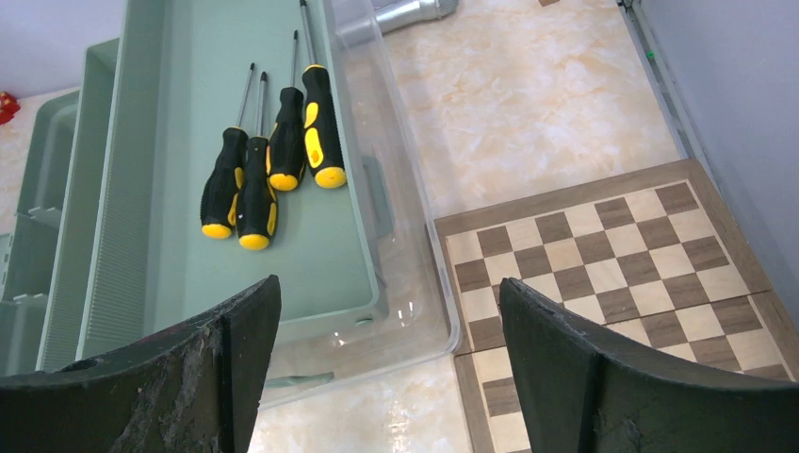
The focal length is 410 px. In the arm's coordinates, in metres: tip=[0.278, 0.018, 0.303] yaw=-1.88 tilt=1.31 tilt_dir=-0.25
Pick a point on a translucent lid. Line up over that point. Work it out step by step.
Translucent lid: pixel (415, 235)
Spot straight below the gripper: (451, 370)
Offset right in the image ≈ -0.034 m
Offset up in the image ≈ 0.148 m
Image right, in the arm's axes = (cos(yaw), sin(yaw)) = (cos(-1.88), sin(-1.88)) = (-0.304, -0.953)
Image up, in the arm's axes = (-sin(yaw), cos(yaw)) = (0.953, -0.304)
Move = offset right × image right + offset up × image up = -0.034 × (-0.304, -0.953) + 0.148 × (0.953, -0.304) = (0.151, -0.013) m
Target = tip + move = (0.278, 0.018) + (0.151, -0.013) = (0.429, 0.005) m
Distance to move = √(0.151² + (-0.013)²) = 0.152 m
Lined up to begin with (within 0.02 m)? 0.152 ≥ 0.02, so no
